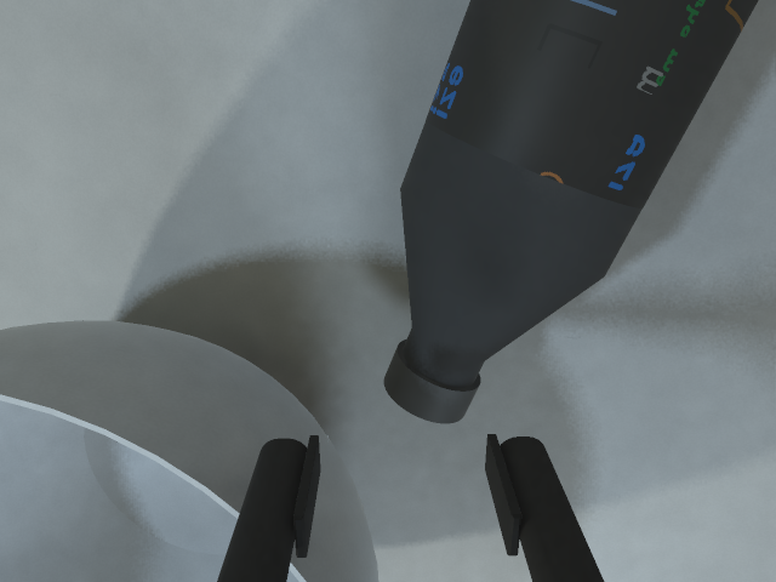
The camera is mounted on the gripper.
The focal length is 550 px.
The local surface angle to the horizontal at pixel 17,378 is 89°.
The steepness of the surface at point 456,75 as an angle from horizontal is 62°.
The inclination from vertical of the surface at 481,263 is 63°.
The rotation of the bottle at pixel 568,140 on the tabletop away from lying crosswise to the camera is 70°.
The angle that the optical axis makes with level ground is 69°.
